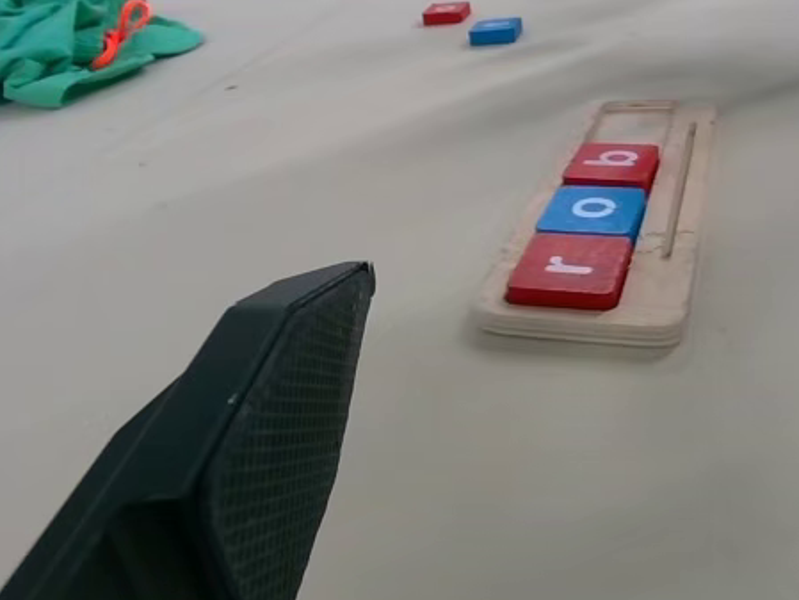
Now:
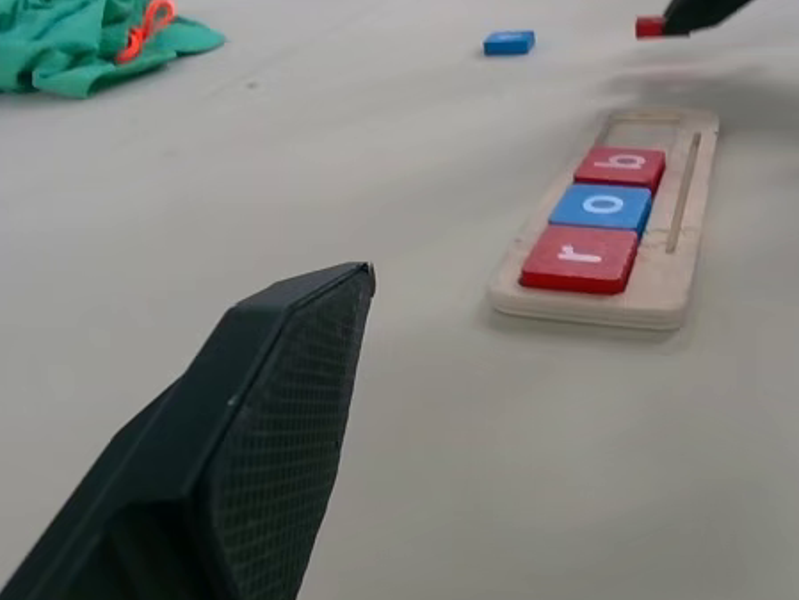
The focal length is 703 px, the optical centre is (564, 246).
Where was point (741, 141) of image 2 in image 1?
[739, 129]
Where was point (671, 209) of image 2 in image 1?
[666, 209]
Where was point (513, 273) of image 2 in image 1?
[499, 288]
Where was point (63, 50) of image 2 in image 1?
[34, 58]
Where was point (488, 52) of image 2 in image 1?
[474, 42]
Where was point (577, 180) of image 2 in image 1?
[566, 181]
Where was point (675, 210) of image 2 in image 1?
[670, 211]
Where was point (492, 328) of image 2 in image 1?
[480, 348]
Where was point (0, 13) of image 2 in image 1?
out of view
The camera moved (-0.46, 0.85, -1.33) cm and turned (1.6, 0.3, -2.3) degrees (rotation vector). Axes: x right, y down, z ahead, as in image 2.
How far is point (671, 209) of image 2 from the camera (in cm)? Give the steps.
In image 1: (666, 209)
Lens distortion: small
Without the rotation = (666, 209) rotated by (-1.6, -0.3, 2.3) degrees = (663, 233)
Shift in y = 233 - 209 = 24 px
Pixels from centre = 233 - 246 = -13 px
Depth = (focal length * move down - pixels from centre * move ahead) / shift = (703 * 0.85 - (-13) * (-1.33)) / 24 = (597.55 - 17.29) / 24 = 580.26 / 24 = 24.2 cm
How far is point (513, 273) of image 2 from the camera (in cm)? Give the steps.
In image 1: (499, 288)
Lens distortion: small
Without the rotation = (499, 288) rotated by (-1.6, -0.3, 2.3) degrees = (493, 305)
Shift in y = 305 - 273 = 32 px
Pixels from centre = 305 - 246 = 59 px
Depth = (focal length * move down - pixels from centre * move ahead) / shift = (703 * 0.85 - 59 * (-1.33)) / 32 = (597.55 - (-78.47)) / 32 = 676.02 / 32 = 21.1 cm
